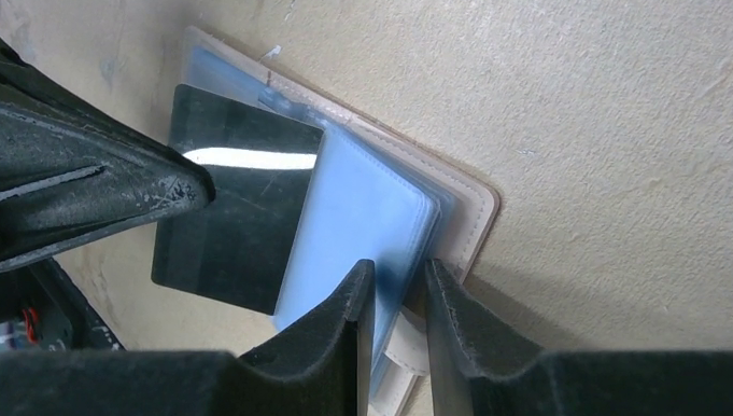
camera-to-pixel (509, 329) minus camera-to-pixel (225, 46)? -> -4.5 in.
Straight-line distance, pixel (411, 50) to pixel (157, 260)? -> 5.0 in.
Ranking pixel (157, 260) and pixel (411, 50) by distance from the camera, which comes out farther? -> Pixel (157, 260).
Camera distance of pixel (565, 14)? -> 4.6 in.
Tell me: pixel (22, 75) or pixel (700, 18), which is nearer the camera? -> Pixel (700, 18).
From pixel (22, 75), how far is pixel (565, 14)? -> 6.9 in.
